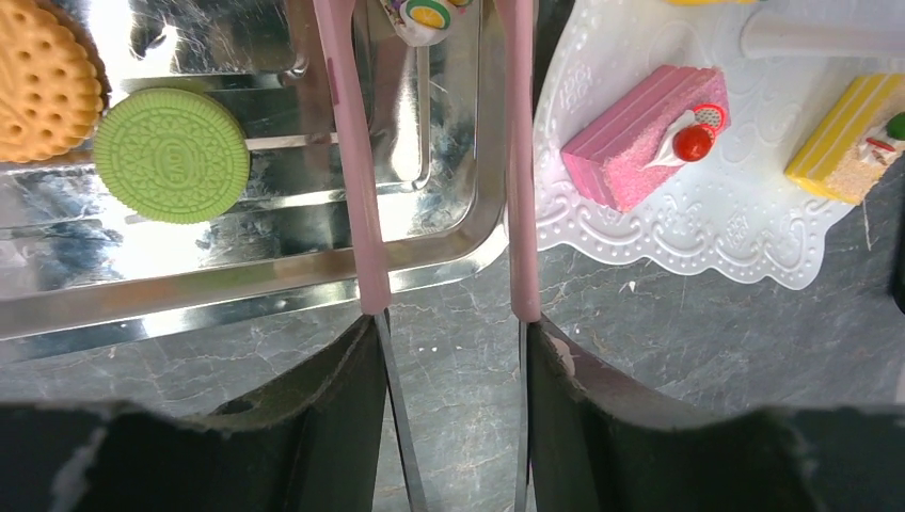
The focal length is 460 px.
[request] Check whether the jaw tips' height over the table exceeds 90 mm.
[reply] no
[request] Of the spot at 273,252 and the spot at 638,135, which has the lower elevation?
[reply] the spot at 273,252
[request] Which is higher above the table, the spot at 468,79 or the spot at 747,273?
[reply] the spot at 747,273
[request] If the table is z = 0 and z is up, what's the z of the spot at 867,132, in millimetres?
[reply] 36 mm
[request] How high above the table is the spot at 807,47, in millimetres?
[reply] 33 mm
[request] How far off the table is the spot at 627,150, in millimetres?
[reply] 38 mm
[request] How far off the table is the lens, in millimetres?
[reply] 182 mm
